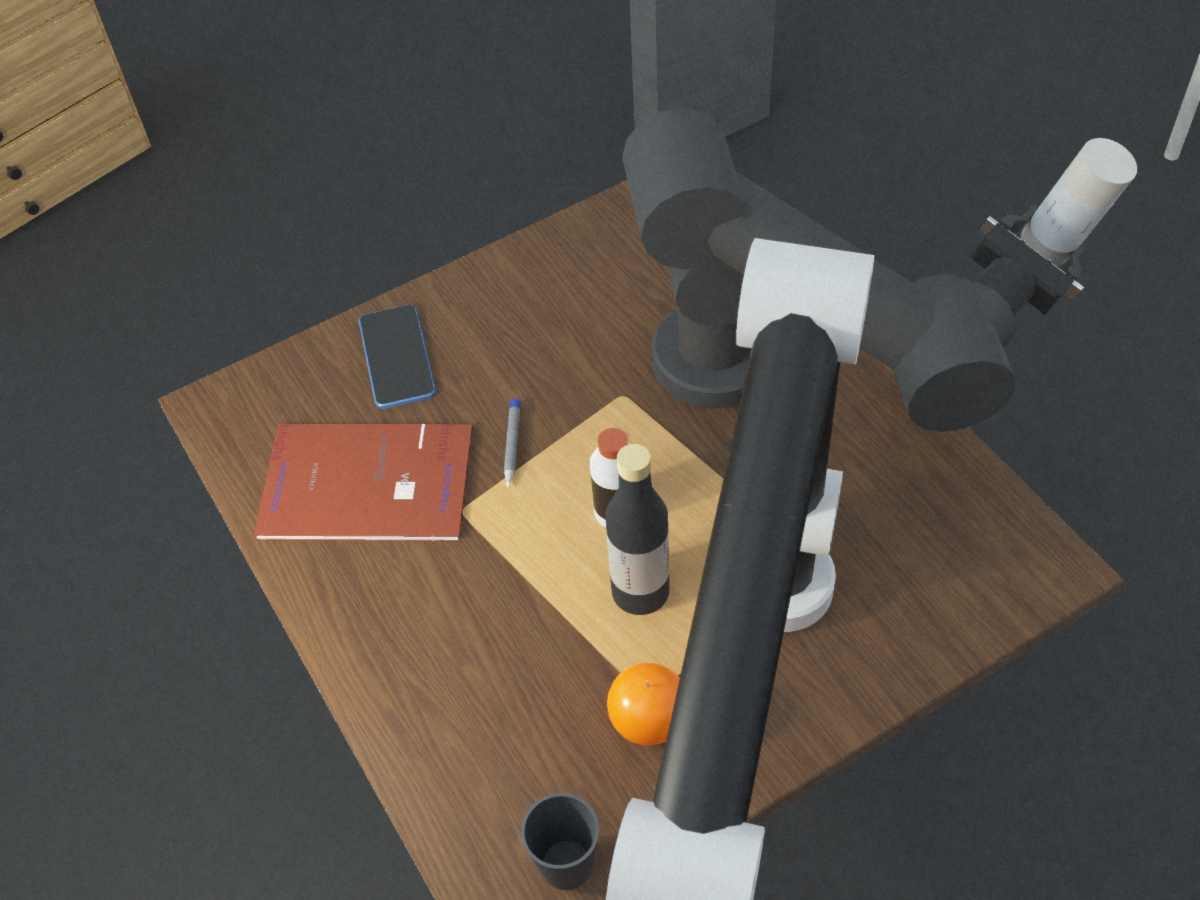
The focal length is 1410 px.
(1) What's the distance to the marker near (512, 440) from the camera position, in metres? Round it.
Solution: around 1.6 m
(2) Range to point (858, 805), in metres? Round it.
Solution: around 2.0 m
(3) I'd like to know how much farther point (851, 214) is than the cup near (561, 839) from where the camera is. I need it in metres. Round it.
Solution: around 1.5 m
